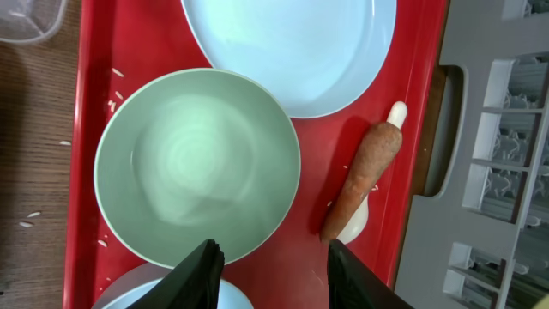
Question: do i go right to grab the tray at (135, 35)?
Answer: No

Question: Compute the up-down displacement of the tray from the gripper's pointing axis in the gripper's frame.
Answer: Approximately 6.4 cm up.

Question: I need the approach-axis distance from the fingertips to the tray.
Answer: Still 11.9 cm.

